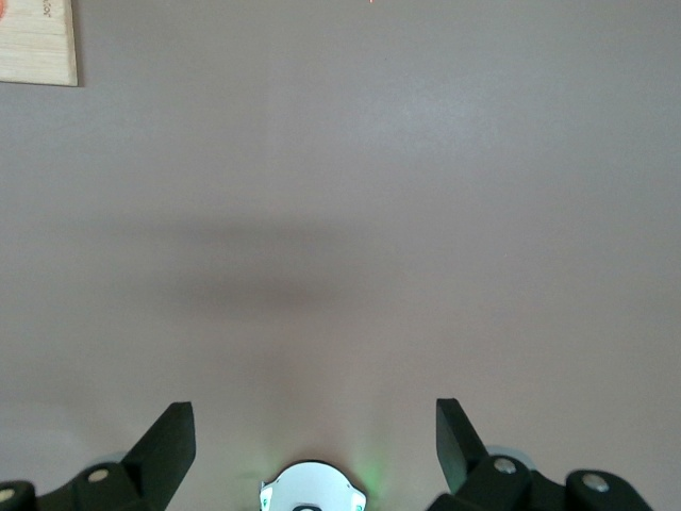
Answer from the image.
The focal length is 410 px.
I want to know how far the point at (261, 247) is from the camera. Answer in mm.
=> 646 mm.
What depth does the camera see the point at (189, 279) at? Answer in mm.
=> 662 mm.
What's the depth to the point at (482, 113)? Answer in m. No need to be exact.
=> 0.59 m.
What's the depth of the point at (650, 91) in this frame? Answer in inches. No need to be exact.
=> 22 in.
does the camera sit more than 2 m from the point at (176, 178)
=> No.
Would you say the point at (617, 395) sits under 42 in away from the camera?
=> Yes.
